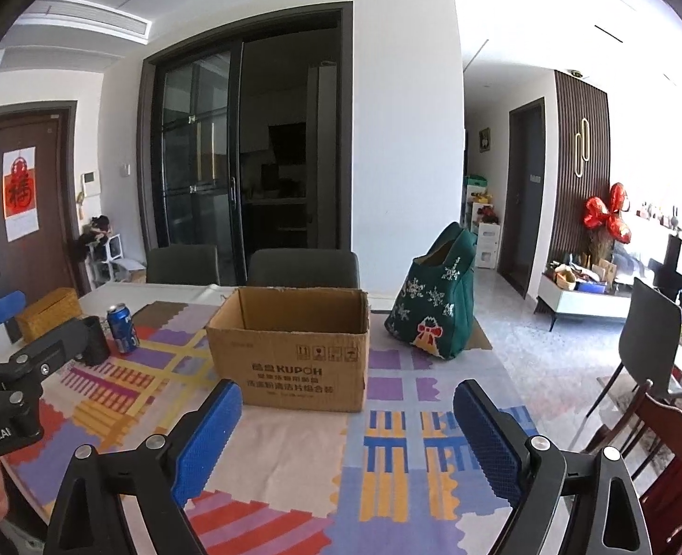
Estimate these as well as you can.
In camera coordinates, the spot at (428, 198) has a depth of 1.46 m.
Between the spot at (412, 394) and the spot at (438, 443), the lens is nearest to the spot at (438, 443).
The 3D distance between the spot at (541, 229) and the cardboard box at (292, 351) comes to 2.73 m.
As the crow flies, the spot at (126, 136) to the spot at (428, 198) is 2.18 m.
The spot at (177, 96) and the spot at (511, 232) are 3.73 m apart.
